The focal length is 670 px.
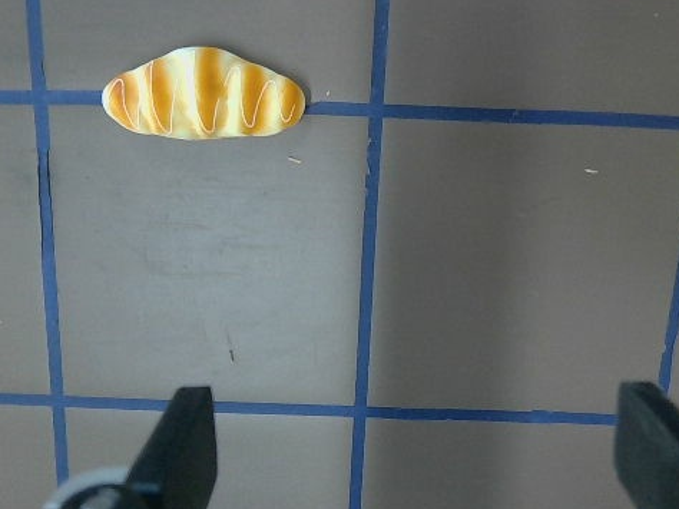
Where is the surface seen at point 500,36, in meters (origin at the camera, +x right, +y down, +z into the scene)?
(0.112, -0.151, 0.457)

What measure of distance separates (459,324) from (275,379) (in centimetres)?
14.9

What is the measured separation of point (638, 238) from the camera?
490 mm

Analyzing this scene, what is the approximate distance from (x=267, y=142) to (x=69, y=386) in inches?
9.86

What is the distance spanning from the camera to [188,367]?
53.1 cm

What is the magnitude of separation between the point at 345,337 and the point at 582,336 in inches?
7.19

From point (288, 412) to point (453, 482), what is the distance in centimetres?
14.7

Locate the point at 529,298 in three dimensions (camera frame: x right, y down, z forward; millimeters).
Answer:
(145, 34, 506)

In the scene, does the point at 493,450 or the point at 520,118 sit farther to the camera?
the point at 493,450

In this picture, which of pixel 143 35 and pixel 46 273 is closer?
pixel 143 35

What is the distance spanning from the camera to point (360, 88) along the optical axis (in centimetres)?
47.0

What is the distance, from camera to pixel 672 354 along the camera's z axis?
0.514 metres

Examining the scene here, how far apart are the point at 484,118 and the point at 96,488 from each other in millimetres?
416

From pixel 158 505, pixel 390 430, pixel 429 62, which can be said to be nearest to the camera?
pixel 158 505

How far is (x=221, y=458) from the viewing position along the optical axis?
55.1cm

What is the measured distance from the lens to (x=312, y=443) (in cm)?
54.5

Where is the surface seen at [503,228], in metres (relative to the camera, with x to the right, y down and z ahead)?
(0.122, -0.019, 0.493)

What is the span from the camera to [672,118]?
0.466m

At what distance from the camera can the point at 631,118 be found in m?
0.468

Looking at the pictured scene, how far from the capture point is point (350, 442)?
0.544 metres

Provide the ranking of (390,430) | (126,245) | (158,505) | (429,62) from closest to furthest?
(158,505)
(429,62)
(126,245)
(390,430)

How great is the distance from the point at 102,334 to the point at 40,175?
12.8cm

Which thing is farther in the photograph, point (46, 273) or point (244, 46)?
point (46, 273)
